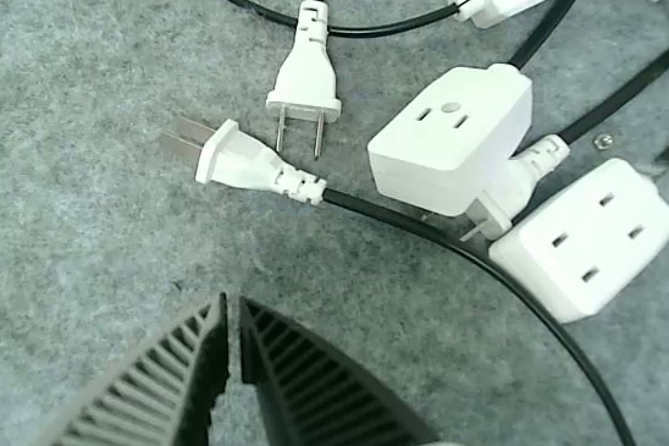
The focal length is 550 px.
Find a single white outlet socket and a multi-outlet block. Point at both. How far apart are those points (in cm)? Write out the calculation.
Single white outlet socket: at (451, 147), depth ~ 12.2 cm
Multi-outlet block: at (585, 238), depth ~ 13.3 cm
Gap across the image ~ 4.1 cm
Depth gap = 13.3 - 12.2 = 1.1 cm
Straight-line distance = sqrt(gap across the image**2 + depth gap**2) = sqrt(4.1**2 + 1.1**2) = 4.2 cm
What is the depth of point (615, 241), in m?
0.133
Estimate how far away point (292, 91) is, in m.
0.144
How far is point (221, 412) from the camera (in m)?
0.137
